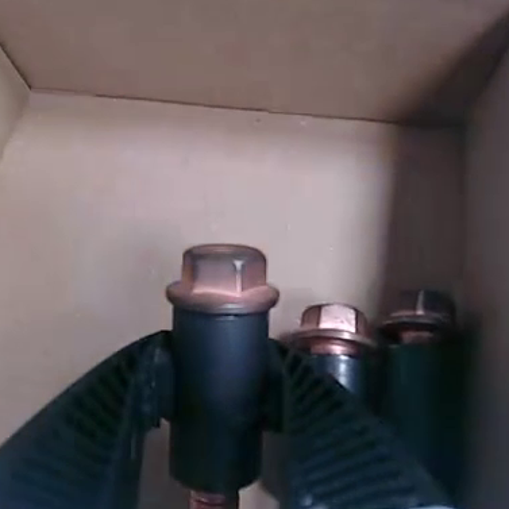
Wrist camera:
- Between the cardboard box located at (77, 115) and the bare bolt located at (424, 312), what's closest to the camera?
- the bare bolt
- Would the bare bolt located at (424, 312) make it through a 3 centimeters-wide passage? True or false?
- true
- What distance is the copper-coloured bolt located at (223, 277) from the camera at? Roughly is fine.
- 12 centimeters
